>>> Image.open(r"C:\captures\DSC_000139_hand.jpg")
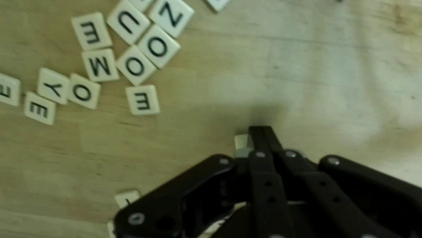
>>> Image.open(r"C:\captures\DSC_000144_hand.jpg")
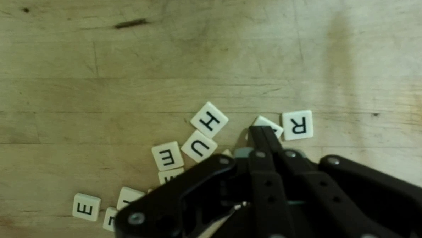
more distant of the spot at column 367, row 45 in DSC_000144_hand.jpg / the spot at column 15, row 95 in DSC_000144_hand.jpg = the spot at column 15, row 95 in DSC_000144_hand.jpg
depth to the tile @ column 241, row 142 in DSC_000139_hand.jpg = 0.178 m
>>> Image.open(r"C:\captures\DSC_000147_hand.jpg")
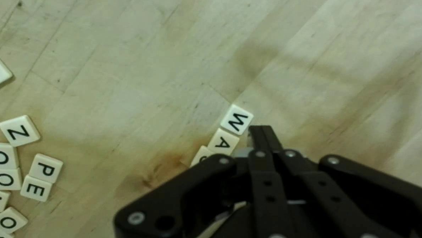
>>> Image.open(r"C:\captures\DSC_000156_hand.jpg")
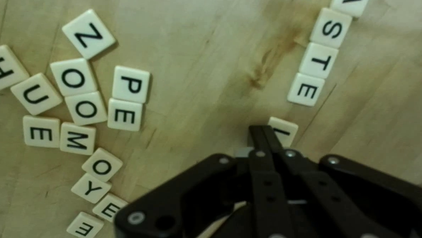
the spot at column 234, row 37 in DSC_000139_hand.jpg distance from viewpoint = 0.151 m
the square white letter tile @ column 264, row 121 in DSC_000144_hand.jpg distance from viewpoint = 0.172 m
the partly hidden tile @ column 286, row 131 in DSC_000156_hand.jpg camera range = 0.176 m
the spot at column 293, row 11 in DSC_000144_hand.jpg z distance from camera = 0.155 m
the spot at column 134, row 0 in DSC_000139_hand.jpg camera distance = 0.143 m
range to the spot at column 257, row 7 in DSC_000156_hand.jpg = 0.140 m
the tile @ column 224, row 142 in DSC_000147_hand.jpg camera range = 0.197 m
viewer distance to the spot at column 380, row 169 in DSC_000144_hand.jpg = 0.178 m
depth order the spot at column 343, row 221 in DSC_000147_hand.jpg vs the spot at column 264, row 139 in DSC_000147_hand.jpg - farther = the spot at column 264, row 139 in DSC_000147_hand.jpg
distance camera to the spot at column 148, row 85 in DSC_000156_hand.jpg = 0.152 m
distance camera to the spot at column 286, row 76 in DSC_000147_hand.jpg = 0.187 m
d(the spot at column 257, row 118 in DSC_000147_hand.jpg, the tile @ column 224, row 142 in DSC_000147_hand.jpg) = 0.031 m
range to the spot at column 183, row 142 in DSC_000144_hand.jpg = 0.182 m
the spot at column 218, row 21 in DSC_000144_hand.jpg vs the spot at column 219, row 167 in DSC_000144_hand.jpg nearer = the spot at column 219, row 167 in DSC_000144_hand.jpg
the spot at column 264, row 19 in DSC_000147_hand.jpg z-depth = 0.169 m
